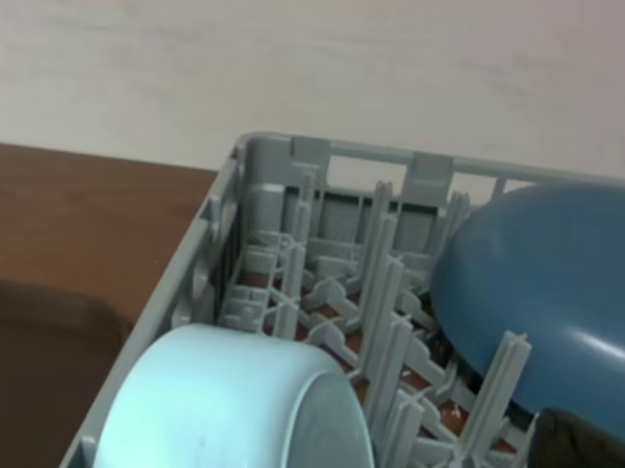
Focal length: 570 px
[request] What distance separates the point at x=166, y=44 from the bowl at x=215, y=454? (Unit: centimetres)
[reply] Looks like 49.7 centimetres.
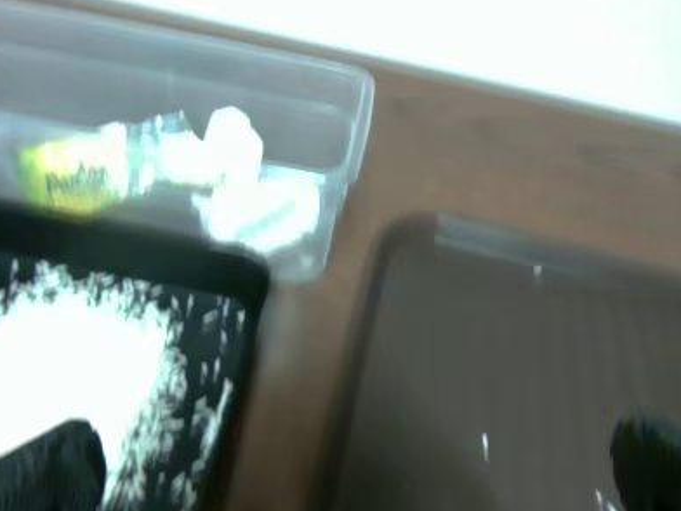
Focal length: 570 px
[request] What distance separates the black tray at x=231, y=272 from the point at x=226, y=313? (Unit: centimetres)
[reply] Looks like 2.6 centimetres.
